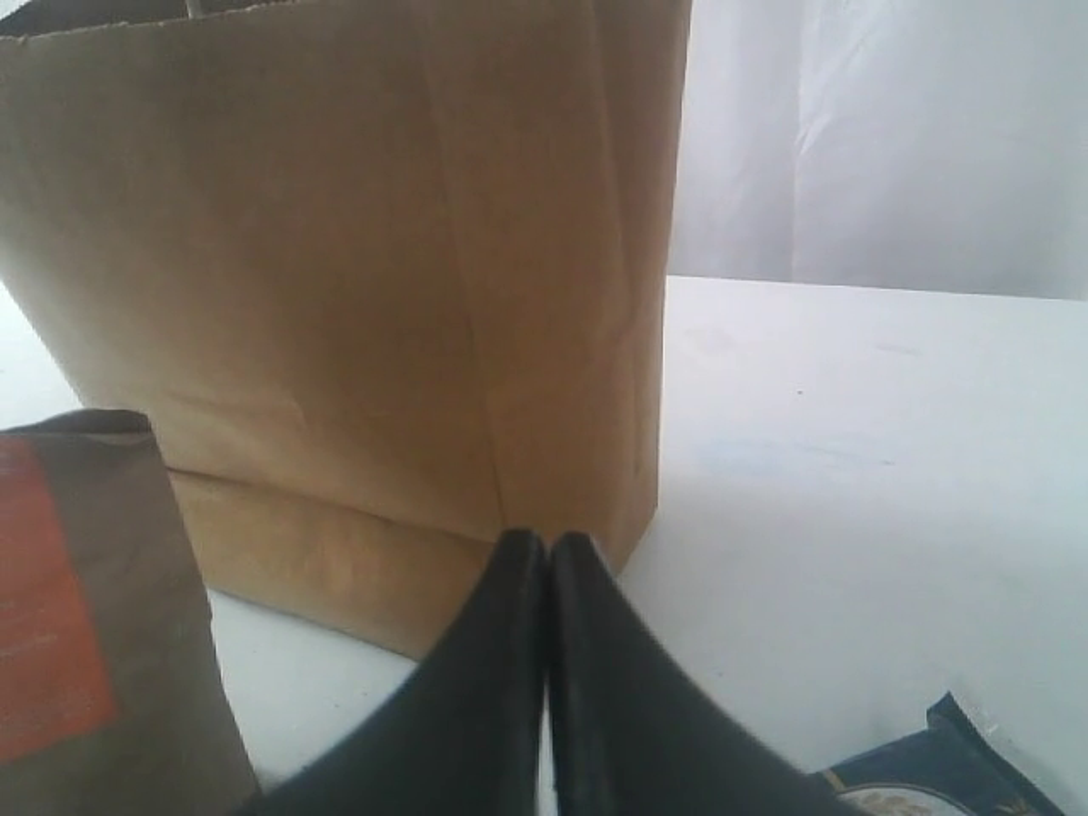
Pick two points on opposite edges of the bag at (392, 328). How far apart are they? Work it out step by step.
Physical size ≈ 27.1 cm
Endpoints: (36, 328), (662, 328)
Apparent size = 662 - 36 = 626 px
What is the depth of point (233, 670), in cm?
37.9
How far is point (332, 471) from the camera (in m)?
0.34
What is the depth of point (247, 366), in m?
0.31
